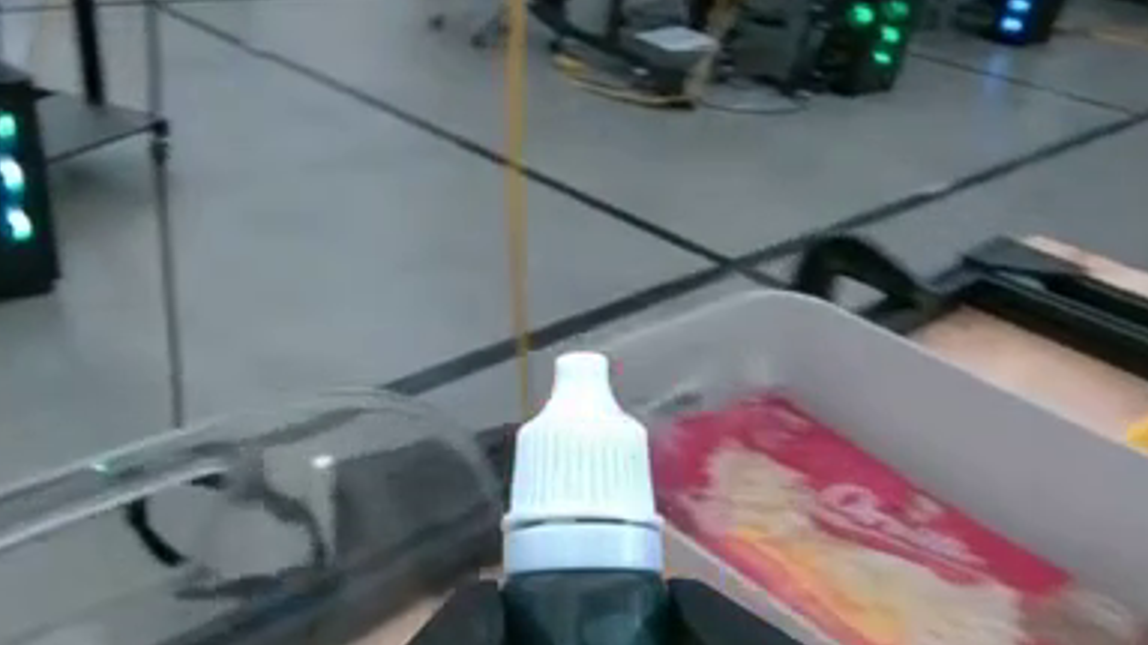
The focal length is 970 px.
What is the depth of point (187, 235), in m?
2.480
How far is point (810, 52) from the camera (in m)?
4.058
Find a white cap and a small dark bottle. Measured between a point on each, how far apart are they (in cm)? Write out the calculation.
White cap: at (582, 520), depth: about 9.8 cm
Small dark bottle: at (588, 610), depth: about 9.5 cm
Gap in the image plane: about 0.8 cm
Depth gap = 9.8 - 9.5 = 0.3 cm
Total distance = sqrt(gap in the image plane^2 + depth gap^2) = sqrt(0.8^2 + 0.3^2) = 0.9 cm
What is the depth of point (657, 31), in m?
3.849
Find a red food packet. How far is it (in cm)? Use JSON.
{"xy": [915, 586], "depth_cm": 30.1}
